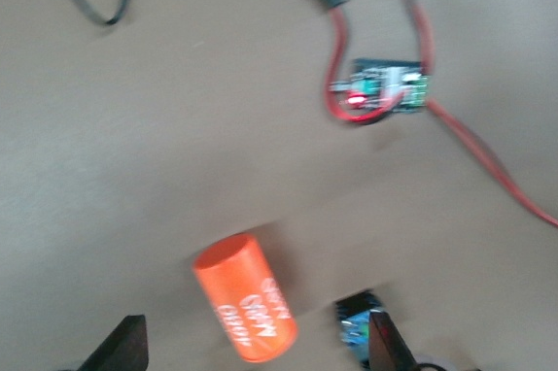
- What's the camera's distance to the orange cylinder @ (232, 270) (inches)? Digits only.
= 9.8
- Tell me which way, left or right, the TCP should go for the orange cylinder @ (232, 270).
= left
